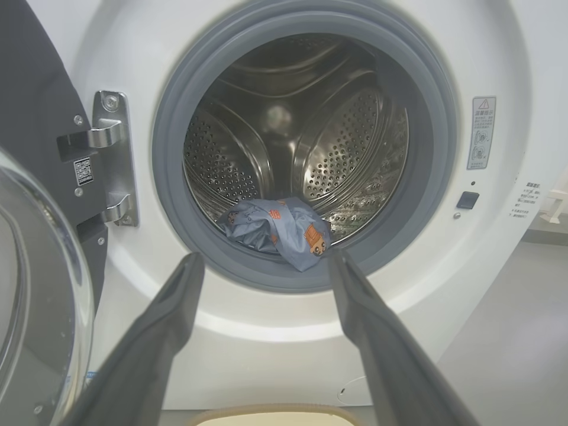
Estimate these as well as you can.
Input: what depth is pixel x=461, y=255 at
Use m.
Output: It's 0.392m away.
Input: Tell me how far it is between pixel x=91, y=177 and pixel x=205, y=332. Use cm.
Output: About 25.7cm, straight-line.
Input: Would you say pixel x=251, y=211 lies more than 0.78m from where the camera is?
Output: no
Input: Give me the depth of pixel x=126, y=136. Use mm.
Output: 270mm or so.
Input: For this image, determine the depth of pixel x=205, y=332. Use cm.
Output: 39.7cm from the camera.
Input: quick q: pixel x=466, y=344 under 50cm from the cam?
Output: no
